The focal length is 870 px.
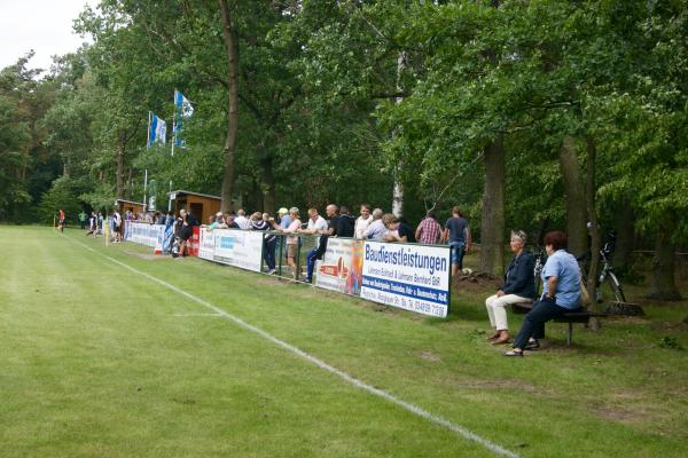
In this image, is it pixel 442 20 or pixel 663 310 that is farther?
pixel 663 310

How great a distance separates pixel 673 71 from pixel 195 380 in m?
7.04

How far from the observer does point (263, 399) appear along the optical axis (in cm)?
752

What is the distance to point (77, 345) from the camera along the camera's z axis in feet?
32.9

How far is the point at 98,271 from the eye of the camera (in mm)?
22156

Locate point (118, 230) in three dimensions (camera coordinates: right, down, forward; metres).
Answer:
(-12.50, 0.10, 48.41)

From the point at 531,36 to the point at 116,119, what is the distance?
141ft

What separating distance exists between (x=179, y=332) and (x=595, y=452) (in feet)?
21.7

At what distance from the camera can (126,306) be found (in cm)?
1437

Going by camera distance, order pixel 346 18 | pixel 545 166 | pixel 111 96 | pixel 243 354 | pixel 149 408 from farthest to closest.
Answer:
pixel 111 96 → pixel 545 166 → pixel 346 18 → pixel 243 354 → pixel 149 408

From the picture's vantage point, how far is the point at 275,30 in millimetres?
27438

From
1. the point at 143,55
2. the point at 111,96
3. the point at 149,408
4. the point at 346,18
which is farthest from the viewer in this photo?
the point at 111,96

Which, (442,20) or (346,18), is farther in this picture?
(346,18)

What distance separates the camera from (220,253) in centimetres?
2709

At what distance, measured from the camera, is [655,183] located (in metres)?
16.8

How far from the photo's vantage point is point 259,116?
38.0m

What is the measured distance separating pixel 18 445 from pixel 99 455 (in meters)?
0.58

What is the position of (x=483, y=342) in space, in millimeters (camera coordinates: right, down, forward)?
(1869, 1530, 11703)

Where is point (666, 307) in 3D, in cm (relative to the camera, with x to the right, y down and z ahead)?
(701, 170, 1894)

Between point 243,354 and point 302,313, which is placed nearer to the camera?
point 243,354

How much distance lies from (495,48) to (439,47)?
3.13 ft

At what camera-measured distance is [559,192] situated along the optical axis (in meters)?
30.0

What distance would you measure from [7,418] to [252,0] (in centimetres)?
3036
